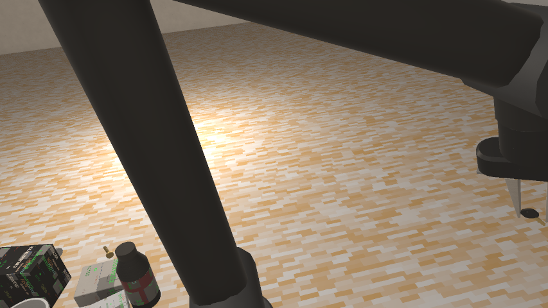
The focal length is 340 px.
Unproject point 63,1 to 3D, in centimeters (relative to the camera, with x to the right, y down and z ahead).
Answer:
(-14.6, -10.6, 23.3)

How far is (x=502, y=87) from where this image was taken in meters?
0.347

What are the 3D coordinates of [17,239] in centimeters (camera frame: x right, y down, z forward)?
(-58.1, 19.2, 76.0)

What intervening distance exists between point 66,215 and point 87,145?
1.318ft

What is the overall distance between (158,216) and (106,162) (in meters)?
0.804

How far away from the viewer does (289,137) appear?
1.068 m

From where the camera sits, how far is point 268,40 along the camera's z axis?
2393 millimetres

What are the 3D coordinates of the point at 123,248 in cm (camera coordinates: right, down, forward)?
(-23.6, 14.9, 52.8)

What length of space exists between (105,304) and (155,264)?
11.4 centimetres

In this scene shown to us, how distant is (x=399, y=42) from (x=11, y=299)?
71.7 cm

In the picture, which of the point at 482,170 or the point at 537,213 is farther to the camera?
the point at 537,213

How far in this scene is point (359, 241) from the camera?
2.160 feet

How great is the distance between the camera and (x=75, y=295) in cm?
57.2

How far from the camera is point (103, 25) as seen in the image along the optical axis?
0.243 meters

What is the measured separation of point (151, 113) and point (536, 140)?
1.367ft

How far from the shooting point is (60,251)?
27.50 inches

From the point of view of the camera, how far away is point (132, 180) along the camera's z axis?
0.324 metres

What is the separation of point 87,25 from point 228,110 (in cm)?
107.5

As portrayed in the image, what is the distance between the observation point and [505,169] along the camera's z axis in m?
0.452
